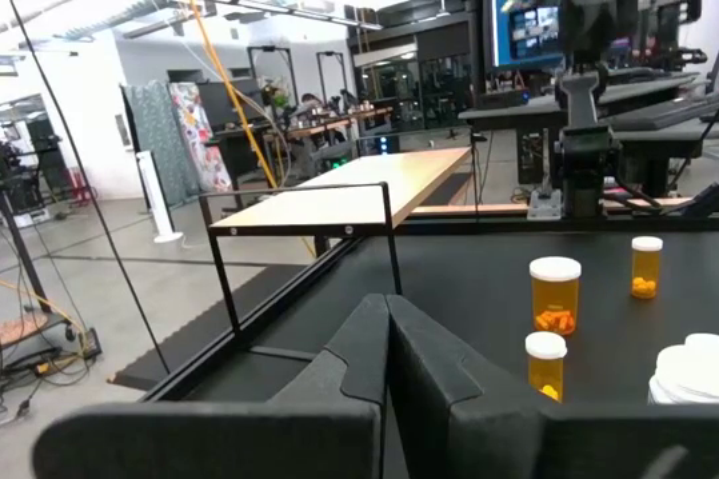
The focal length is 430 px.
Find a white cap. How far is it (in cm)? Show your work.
Pixel: (550, 268)
Opposite edges: (530, 268), (580, 268)
Span in the image = 580 - 530 = 50 px
True span ≈ 4.5 cm
Depth = focal length × true span / span in the image = 430 × 4.5 / 50 = 38.7 cm
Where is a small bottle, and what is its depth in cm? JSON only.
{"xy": [544, 342], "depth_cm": 31.5}
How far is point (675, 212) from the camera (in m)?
0.628
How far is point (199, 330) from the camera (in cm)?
245.2
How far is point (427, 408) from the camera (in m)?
0.068
